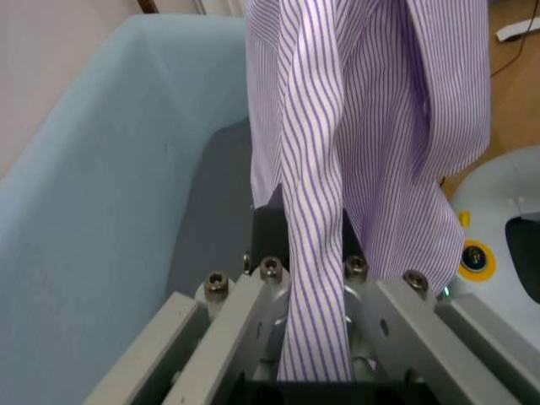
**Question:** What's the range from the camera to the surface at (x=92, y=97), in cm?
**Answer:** 67.4 cm

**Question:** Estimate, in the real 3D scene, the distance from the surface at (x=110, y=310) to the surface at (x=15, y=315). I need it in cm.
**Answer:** 17.2 cm

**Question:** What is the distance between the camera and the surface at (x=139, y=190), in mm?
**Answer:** 732 mm

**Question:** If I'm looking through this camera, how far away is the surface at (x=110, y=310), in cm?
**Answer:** 61.6 cm

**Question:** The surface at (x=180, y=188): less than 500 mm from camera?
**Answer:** No

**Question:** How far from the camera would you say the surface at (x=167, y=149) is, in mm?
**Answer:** 845 mm

